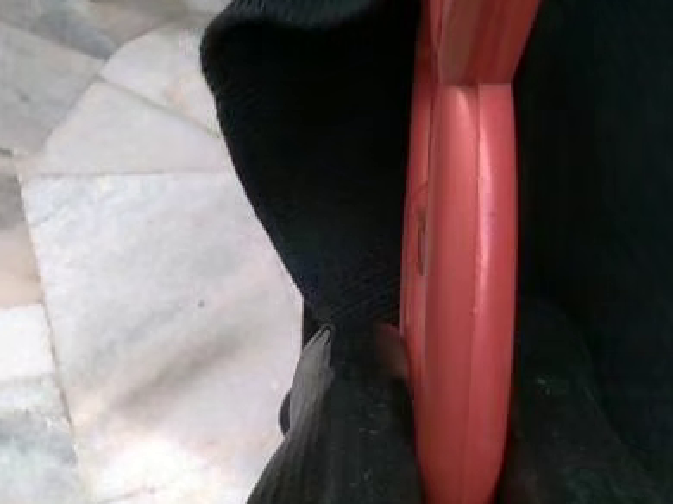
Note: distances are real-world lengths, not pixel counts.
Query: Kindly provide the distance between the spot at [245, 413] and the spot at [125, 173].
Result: I'd say 445 mm.
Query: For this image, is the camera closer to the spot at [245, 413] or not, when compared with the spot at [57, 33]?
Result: yep
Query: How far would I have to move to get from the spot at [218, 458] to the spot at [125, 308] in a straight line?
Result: Just about 257 mm.
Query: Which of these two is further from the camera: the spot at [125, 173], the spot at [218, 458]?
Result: It's the spot at [125, 173].
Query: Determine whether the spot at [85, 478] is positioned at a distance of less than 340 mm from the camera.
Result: nope
